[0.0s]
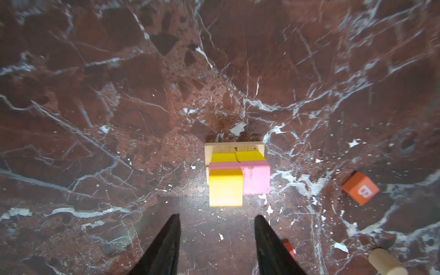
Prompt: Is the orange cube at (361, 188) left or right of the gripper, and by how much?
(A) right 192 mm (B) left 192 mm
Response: (A) right 192 mm

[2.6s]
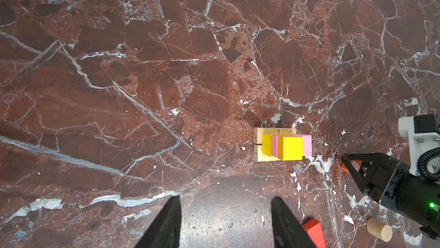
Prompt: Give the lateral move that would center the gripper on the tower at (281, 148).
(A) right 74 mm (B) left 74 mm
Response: (A) right 74 mm

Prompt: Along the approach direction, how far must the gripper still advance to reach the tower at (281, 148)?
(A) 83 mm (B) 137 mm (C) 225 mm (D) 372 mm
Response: (B) 137 mm

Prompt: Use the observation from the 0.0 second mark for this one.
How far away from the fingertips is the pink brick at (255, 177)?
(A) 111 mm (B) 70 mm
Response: (B) 70 mm

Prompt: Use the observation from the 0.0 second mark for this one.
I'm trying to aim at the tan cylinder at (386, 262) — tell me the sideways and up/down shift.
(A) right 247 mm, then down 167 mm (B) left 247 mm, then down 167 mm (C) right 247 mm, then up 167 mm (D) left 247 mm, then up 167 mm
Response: (A) right 247 mm, then down 167 mm

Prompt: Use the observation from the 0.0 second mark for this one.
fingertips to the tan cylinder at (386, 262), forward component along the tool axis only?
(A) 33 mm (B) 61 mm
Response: (B) 61 mm

